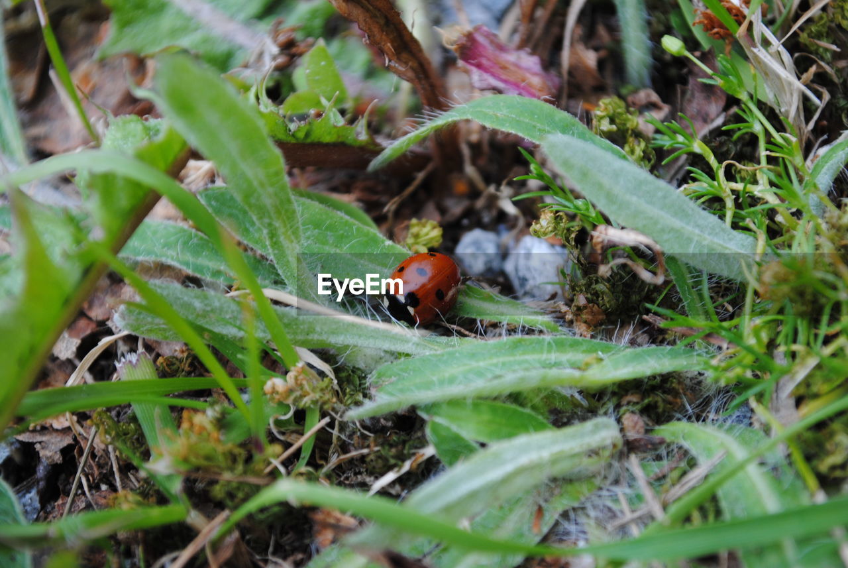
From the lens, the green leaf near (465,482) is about 6.9 cm away.
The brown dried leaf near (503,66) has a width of 0.6 cm.
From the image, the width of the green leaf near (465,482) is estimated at 0.7 cm.
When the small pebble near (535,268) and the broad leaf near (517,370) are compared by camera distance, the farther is the small pebble.
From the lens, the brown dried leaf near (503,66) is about 10.5 cm away.
